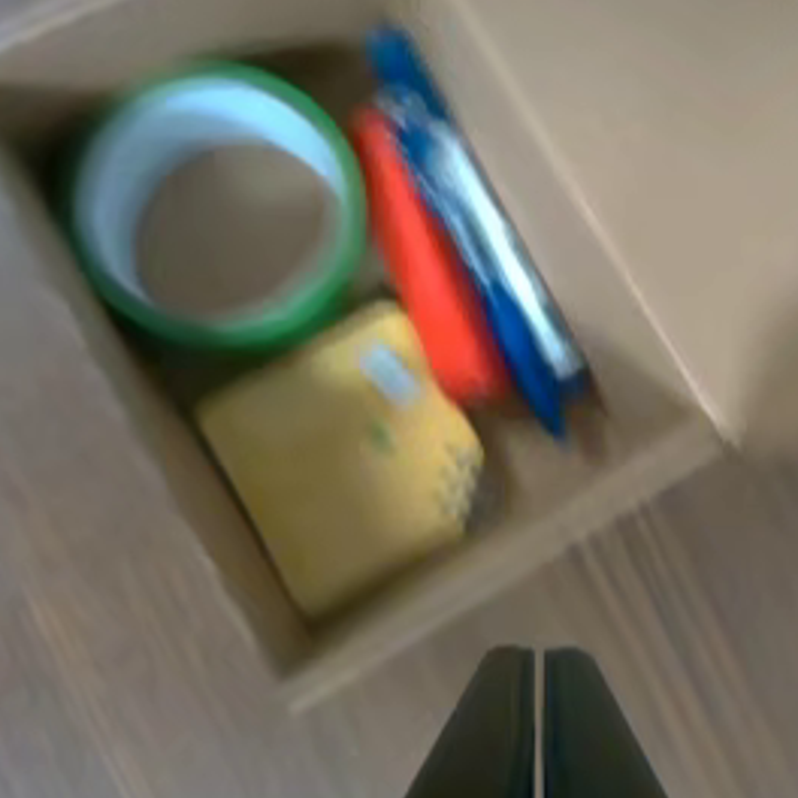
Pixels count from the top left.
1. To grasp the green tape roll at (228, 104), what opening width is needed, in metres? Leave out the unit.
0.090
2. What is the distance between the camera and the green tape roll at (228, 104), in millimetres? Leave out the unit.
331
